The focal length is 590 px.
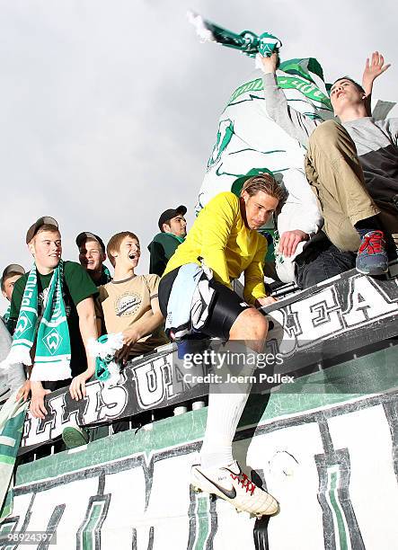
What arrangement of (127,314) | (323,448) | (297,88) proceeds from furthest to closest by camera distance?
(297,88), (127,314), (323,448)

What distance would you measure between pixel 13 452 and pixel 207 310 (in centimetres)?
178

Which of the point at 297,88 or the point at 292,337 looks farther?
the point at 297,88

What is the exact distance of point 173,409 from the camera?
2.94 m

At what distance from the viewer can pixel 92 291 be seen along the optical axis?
3.52m

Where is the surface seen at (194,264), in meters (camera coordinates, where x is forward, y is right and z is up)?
(2.58, -0.02, 0.05)

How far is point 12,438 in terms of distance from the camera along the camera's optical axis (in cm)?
346

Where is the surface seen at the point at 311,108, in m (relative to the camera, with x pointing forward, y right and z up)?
(3.96, 0.76, 1.13)

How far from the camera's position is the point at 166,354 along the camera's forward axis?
2822mm

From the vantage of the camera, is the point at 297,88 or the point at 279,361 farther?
the point at 297,88

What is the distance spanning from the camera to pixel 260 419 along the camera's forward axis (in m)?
2.54

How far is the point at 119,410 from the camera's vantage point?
2975mm

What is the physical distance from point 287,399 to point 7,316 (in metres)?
2.61

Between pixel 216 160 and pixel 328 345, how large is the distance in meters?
2.19

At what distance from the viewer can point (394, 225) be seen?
8.09ft

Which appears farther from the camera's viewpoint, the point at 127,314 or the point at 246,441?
the point at 127,314

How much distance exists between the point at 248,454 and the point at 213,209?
1.08 m

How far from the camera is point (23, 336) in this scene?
3.44 metres

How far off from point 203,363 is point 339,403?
60cm

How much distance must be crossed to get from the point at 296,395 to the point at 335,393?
178mm

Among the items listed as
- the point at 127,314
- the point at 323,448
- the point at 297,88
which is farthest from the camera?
the point at 297,88

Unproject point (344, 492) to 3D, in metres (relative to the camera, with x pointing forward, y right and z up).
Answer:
(2.18, 0.54, -0.81)

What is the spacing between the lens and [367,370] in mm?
2326
